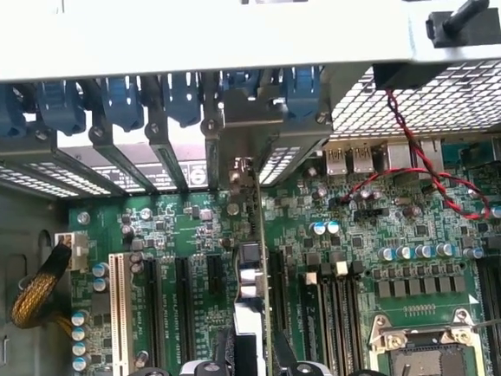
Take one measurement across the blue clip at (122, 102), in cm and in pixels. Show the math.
Actual size ≈ 1.2 cm
Opposite edges: (104, 106), (140, 100)
Size in pixels = sqrt((140 - 104)^2 + (106 - 100)^2) = 36 px
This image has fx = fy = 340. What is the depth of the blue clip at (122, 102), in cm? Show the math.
Distance = focal length * actual size / size in pixels = 340 * 1.2 / 36 = 11.3 cm
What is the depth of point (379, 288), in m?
0.22
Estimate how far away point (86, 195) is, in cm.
21.5
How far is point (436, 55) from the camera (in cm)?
8.7
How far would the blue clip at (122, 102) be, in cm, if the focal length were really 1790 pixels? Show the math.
Distance = focal length * actual size / size in pixels = 1790 * 1.2 / 36 = 59.7 cm
